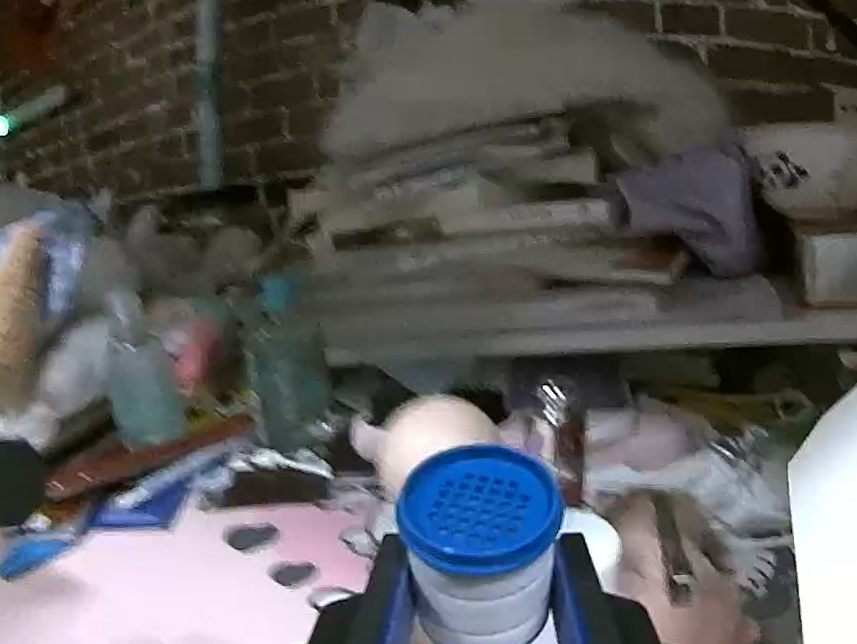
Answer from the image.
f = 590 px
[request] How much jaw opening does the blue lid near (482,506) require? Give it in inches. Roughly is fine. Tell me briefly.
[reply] Probably around 1 inch.
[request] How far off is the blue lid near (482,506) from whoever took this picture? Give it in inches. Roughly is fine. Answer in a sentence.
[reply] I'd say 4 inches.
